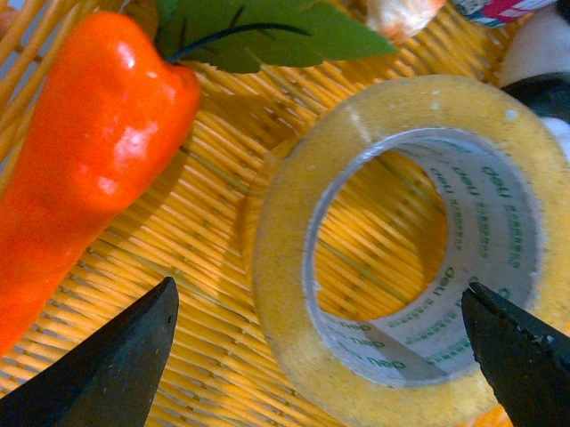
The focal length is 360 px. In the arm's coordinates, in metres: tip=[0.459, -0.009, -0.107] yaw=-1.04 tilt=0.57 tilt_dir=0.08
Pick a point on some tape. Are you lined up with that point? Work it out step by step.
Tape: pixel (401, 368)
Where the gripper would land: (315, 293)
Gap right in the picture ≈ 0.033 m
Gap up in the picture ≈ -0.029 m
Picture right, in the arm's axes = (cos(yaw), sin(yaw)) = (cos(-1.04), sin(-1.04)) = (0.506, -0.862)
Picture up, in the arm's axes = (-sin(yaw), cos(yaw)) = (0.862, 0.506)
Move = gap right * picture right + gap up * picture up = 0.033 * (0.506, -0.862) + (-0.029) * (0.862, 0.506) = (-0.008, -0.043) m
Goal = tip + move = (0.459, -0.009) + (-0.008, -0.043) = (0.451, -0.052) m
Distance to move = sqrt((-0.008)^2 + (-0.043)^2) = 0.044 m
Lined up (within 0.02 m)? 0.044 >= 0.02, so no
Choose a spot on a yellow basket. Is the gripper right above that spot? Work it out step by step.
Yellow basket: pixel (181, 230)
Where the gripper would land: (315, 293)
Gap right in the picture ≈ -0.037 m
Gap up in the picture ≈ 0.015 m
Picture right, in the arm's axes = (cos(yaw), sin(yaw)) = (cos(-1.04), sin(-1.04)) = (0.506, -0.862)
Picture up, in the arm's axes = (-sin(yaw), cos(yaw)) = (0.862, 0.506)
Move = gap right * picture right + gap up * picture up = -0.037 * (0.506, -0.862) + 0.015 * (0.862, 0.506) = (-0.006, 0.039) m
Goal = tip + move = (0.459, -0.009) + (-0.006, 0.039) = (0.453, 0.030) m
Distance to move = sqrt((-0.006)^2 + 0.039^2) = 0.039 m
Lined up (within 0.02 m)? 0.039 >= 0.02, so no
